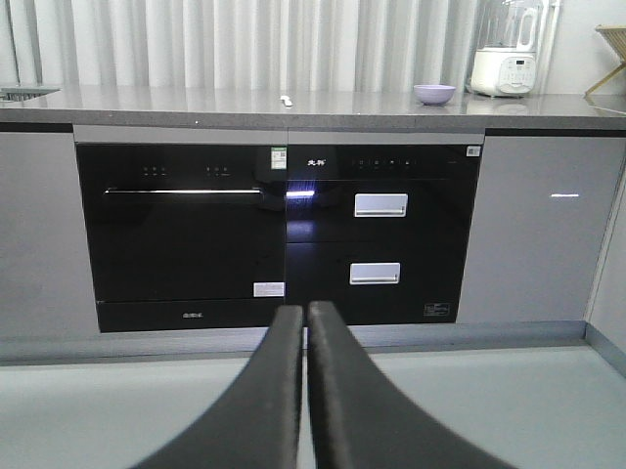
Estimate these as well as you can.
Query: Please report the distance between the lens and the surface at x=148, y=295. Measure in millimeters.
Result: The camera is 1519 mm from the surface at x=148, y=295.
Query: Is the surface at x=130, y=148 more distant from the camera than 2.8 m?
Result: No
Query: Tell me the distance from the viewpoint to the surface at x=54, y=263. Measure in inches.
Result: Maybe 57.1 in.
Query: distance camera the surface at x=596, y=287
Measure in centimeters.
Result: It's about 166.1 cm away.
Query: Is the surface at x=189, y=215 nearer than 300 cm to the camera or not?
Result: Yes
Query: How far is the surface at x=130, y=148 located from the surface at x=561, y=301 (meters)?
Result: Close to 1.489 m.
